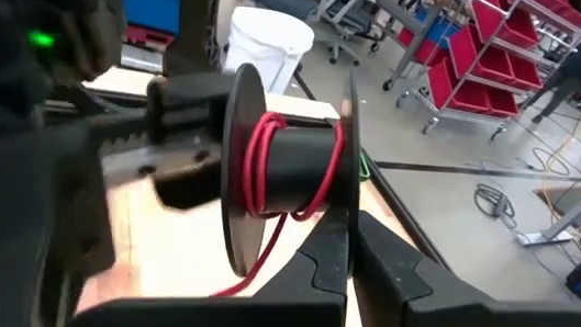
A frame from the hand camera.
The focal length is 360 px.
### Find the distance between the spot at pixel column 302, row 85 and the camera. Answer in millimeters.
2904

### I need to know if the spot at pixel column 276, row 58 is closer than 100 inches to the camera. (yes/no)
Yes.

